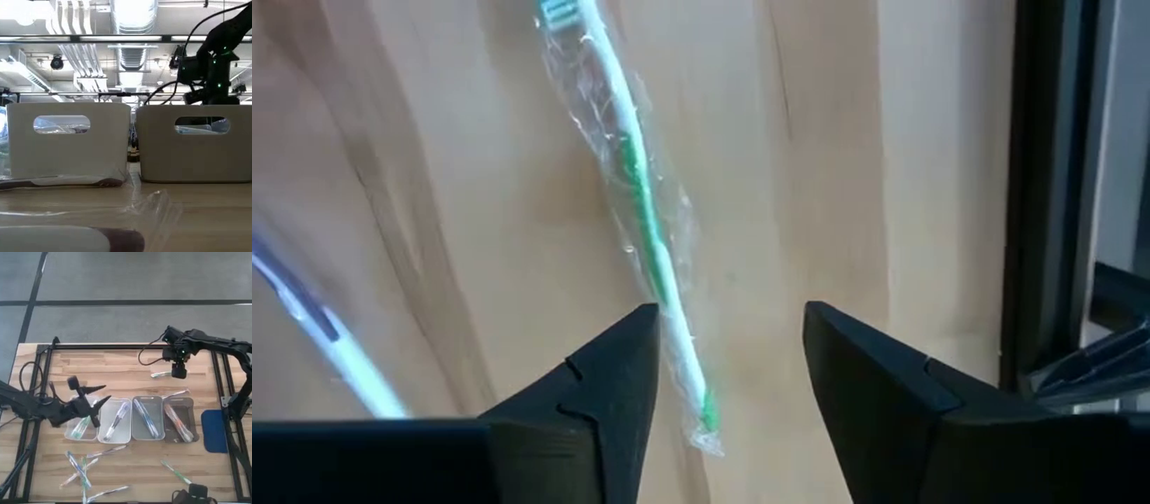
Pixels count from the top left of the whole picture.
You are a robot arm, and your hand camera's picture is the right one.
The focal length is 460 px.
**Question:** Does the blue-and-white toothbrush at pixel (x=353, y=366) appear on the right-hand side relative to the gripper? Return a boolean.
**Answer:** false

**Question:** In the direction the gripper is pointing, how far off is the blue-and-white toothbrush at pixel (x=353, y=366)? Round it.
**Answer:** roughly 4 cm

